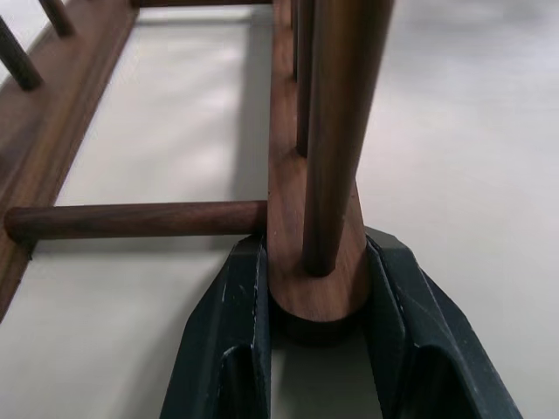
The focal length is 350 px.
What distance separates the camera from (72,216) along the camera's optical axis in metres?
0.095

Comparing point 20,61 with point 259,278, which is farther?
point 20,61

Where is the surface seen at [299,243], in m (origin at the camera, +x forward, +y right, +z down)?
(0.084, 0.005, 0.008)

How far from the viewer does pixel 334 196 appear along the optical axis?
0.061 meters

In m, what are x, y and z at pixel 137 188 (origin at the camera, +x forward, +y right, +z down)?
(0.122, -0.050, -0.008)

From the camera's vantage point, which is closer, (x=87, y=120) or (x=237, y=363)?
(x=237, y=363)

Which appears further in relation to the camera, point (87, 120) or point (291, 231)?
point (87, 120)

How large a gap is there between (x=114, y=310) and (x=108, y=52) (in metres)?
0.135

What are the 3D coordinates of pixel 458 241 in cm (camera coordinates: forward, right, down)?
(10.4, 5.4, 0.9)

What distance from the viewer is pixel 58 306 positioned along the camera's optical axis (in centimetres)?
9.6

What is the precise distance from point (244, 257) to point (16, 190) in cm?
8.4

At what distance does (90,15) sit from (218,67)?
0.073 meters

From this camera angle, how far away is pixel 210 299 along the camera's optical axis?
6.8cm

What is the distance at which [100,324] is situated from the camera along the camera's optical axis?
3.64 inches

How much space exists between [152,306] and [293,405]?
4.5 cm

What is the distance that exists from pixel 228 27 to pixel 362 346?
0.574ft

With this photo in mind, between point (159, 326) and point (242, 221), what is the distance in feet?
0.117

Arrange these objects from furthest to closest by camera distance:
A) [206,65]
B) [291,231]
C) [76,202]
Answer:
[206,65] → [76,202] → [291,231]

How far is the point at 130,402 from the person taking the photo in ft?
0.265

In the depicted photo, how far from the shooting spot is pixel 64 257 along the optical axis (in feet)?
0.347

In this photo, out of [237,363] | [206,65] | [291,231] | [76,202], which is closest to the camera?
[237,363]

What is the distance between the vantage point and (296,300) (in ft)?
0.247

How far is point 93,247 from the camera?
0.107 meters
